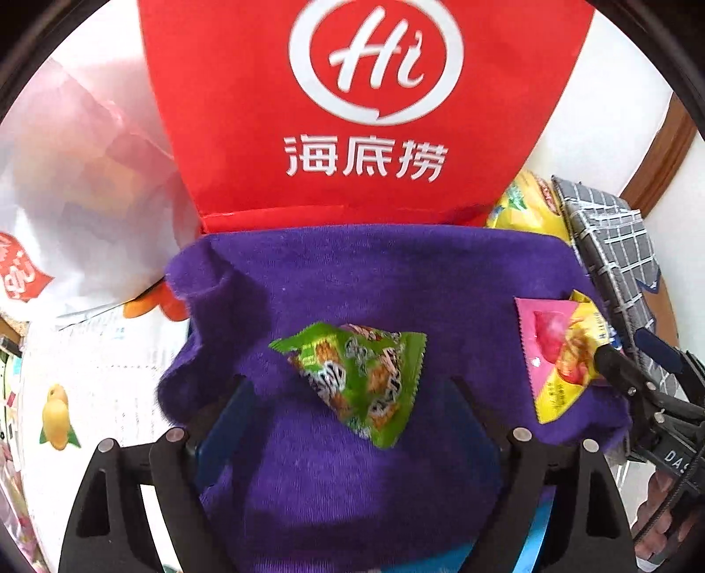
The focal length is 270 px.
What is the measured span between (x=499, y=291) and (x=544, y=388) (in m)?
0.089

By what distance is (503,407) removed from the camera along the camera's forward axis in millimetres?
162

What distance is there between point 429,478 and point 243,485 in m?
0.112

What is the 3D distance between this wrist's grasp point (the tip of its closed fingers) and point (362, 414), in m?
0.026

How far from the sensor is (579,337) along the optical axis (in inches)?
5.51

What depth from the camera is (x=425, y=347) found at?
0.587 feet

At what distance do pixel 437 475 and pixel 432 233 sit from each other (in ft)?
0.545

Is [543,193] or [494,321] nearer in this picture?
[494,321]

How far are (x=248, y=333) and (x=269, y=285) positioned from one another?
0.126ft

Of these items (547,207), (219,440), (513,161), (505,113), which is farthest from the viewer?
(547,207)

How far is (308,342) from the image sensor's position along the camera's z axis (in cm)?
12.6

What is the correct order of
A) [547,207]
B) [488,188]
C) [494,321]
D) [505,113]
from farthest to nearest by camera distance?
[547,207] → [494,321] → [488,188] → [505,113]

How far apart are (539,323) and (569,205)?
0.505 feet

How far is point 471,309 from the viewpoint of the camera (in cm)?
19.5

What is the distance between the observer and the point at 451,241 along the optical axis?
0.637ft

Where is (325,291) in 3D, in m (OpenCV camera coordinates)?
(-0.016, -0.011, 0.191)

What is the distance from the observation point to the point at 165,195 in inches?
6.01

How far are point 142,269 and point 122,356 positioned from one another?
0.070 meters

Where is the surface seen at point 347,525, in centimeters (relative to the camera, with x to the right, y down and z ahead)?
(0.0, 12.7, 12.0)

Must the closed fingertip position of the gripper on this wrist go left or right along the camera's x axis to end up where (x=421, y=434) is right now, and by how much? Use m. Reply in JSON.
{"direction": "right", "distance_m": 0.046}

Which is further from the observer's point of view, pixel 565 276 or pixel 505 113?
pixel 565 276

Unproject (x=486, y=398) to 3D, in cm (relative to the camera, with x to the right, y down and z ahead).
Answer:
(9.7, 6.4, 16.4)

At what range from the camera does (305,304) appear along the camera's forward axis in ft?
0.608

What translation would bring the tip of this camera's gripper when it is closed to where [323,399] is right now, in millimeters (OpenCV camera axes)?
(-14, 17, 15)

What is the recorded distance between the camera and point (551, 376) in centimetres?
15.8

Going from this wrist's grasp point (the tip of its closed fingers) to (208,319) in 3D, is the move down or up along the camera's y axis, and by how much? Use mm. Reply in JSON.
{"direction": "up", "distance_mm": 28}
